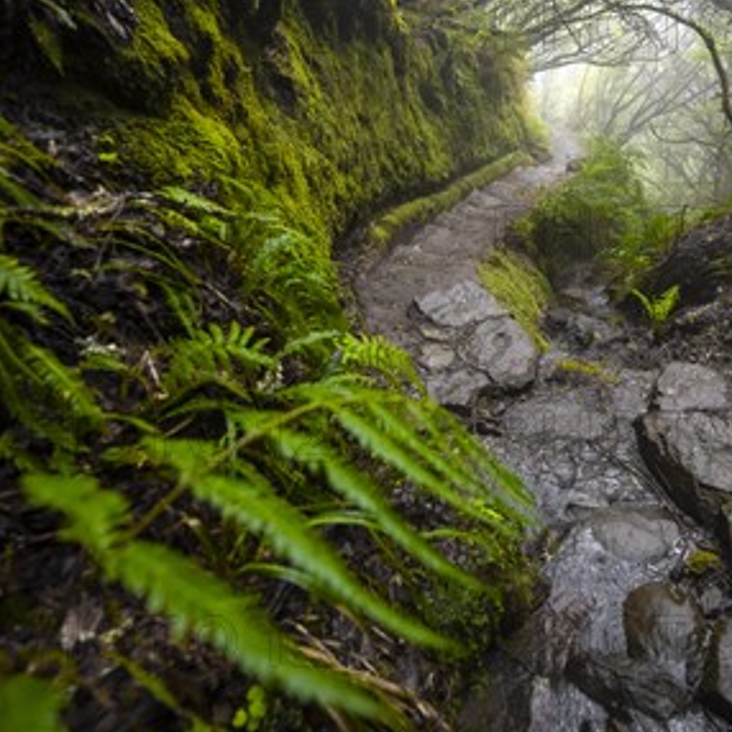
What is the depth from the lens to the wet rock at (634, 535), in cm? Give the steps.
Opposite edges: (588, 522), (679, 540)
Physical span across the line of sight ≈ 34.7 cm
Span in pixels = √((679 − 588)² + (540 − 522)²) = 93 px
Focal length ≈ 570 px
Distance from the camera = focal length × physical span / span in pixels = 570 × 34.7 / 93 = 212.7 cm
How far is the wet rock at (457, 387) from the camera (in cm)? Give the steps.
Opposite edges: (426, 385), (489, 385)
Physical span across the line of sight ≈ 33.6 cm
Span in pixels = 489 − 426 = 63 px
Distance from the camera = focal length × physical span / span in pixels = 570 × 33.6 / 63 = 304.0 cm
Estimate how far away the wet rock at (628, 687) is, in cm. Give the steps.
Opposite edges: (566, 664), (688, 708)
Physical span across the line of sight ≈ 36.6 cm
Span in pixels = √((688 − 566)² + (708 − 664)²) = 130 px
Distance from the camera = focal length × physical span / span in pixels = 570 × 36.6 / 130 = 160.5 cm
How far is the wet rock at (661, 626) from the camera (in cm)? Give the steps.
Opposite edges: (662, 582), (662, 675)
Physical span across the line of sight ≈ 28.5 cm
Span in pixels = 675 − 582 = 93 px
Distance from the camera = focal length × physical span / span in pixels = 570 × 28.5 / 93 = 174.7 cm
